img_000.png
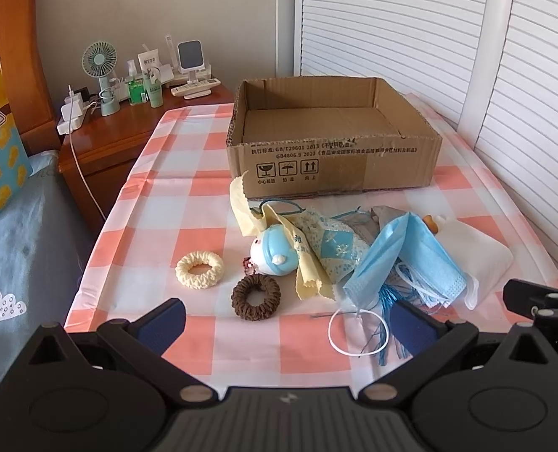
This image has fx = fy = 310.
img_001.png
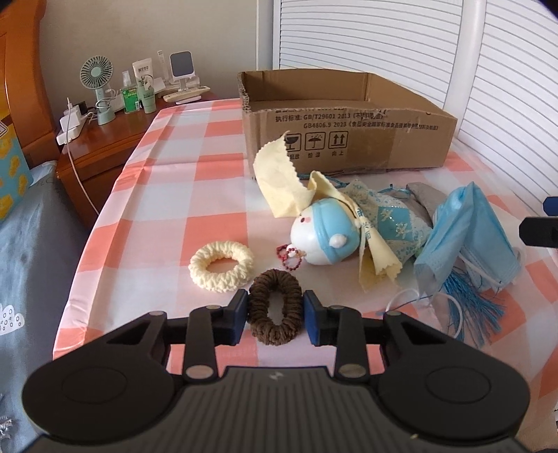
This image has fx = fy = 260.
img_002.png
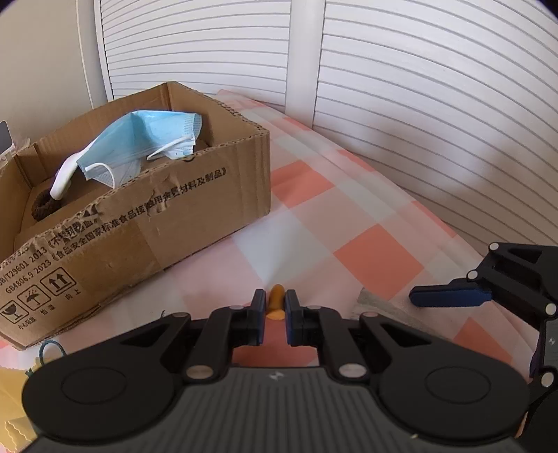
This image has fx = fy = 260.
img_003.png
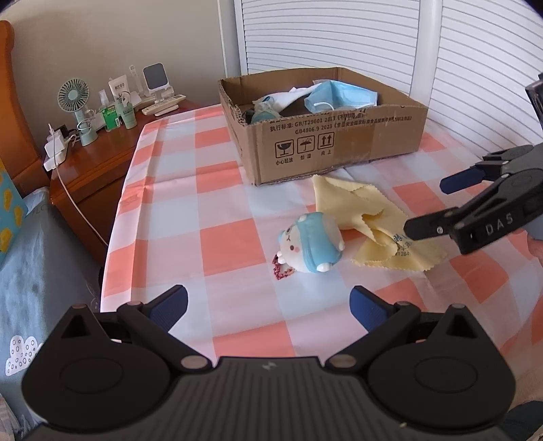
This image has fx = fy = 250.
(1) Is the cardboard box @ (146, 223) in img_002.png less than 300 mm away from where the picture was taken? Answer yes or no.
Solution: yes
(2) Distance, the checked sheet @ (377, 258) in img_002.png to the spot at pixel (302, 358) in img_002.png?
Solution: 97 mm
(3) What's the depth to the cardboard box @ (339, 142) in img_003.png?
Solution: 267 mm
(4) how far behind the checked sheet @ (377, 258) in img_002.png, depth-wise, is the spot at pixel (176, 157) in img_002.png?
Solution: 37 mm
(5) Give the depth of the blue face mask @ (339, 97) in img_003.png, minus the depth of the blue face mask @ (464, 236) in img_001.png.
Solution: 237 mm
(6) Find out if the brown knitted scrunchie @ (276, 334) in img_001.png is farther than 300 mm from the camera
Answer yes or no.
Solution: no
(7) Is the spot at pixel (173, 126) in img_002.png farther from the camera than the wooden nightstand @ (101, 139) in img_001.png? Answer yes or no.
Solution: no
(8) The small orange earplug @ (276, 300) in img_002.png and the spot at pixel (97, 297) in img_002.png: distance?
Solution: 124 mm
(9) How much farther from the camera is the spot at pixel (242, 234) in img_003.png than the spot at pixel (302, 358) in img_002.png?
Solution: 97 mm
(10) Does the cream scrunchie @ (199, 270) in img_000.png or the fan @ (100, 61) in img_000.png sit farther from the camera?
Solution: the fan
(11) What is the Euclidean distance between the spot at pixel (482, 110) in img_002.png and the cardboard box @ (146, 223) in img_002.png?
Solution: 378 mm
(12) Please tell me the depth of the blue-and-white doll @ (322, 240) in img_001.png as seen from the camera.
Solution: 166 mm
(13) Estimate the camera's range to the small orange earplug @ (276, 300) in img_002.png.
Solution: 152 mm
